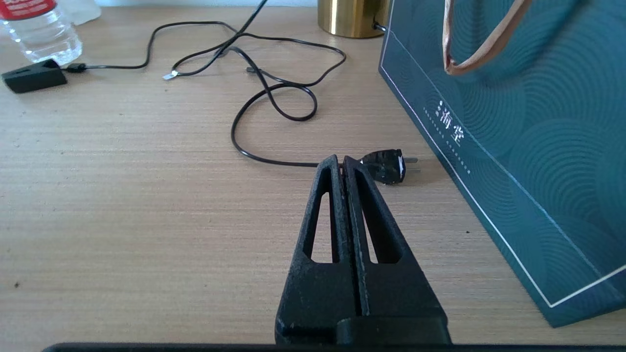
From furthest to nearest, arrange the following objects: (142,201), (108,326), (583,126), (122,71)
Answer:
(122,71) → (142,201) → (108,326) → (583,126)

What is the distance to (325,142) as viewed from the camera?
0.329m

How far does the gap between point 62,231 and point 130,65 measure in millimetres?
266

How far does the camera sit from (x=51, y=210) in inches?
10.90

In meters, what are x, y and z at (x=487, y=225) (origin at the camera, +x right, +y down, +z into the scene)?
(0.141, 0.040, 0.256)

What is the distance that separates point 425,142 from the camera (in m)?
0.327

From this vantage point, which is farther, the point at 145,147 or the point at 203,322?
the point at 145,147

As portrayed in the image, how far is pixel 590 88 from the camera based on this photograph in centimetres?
16.1

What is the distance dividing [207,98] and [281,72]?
0.338 ft

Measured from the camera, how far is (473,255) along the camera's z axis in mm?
245

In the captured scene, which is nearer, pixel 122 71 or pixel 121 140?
pixel 121 140

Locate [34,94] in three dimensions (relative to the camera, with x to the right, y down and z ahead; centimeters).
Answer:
(-34.9, -10.3, 39.4)

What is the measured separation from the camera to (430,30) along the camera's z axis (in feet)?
0.905

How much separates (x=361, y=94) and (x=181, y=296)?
0.934 ft

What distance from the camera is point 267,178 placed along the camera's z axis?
298 millimetres

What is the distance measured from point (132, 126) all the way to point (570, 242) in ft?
1.319

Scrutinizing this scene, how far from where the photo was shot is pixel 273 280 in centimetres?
23.3

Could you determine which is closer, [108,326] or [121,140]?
[108,326]

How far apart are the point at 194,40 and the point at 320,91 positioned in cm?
23.2

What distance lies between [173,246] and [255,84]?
0.231 m

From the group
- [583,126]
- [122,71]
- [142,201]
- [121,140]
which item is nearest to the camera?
[583,126]

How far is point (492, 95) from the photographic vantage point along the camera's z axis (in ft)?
0.734

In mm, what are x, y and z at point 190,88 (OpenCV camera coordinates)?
(-155, -111, 398)
